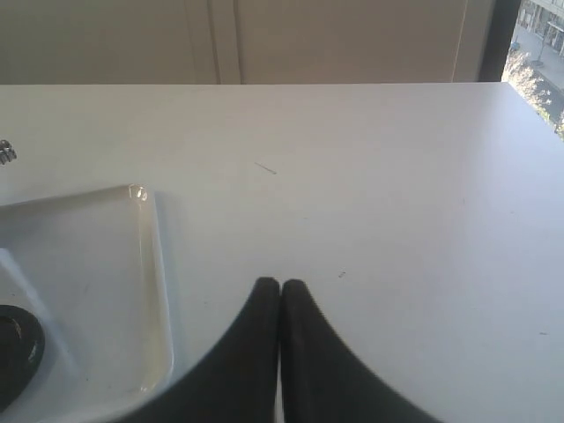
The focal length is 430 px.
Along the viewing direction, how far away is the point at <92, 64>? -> 768 mm
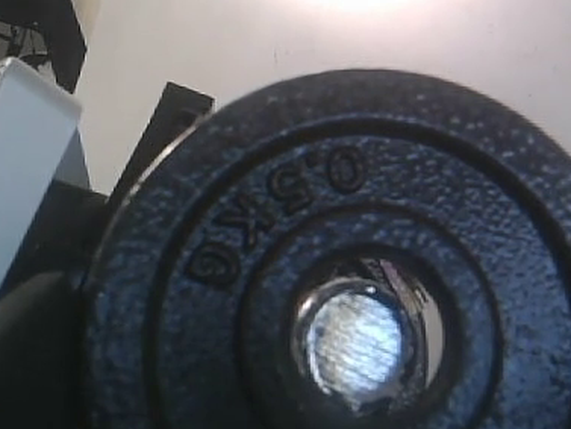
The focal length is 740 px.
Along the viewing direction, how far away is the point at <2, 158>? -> 191 mm
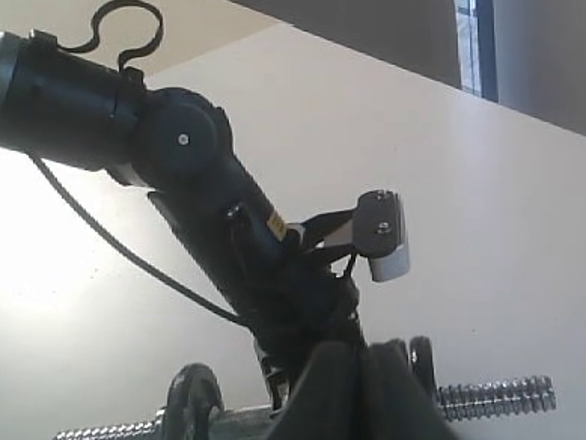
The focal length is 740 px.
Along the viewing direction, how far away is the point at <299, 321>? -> 441 mm
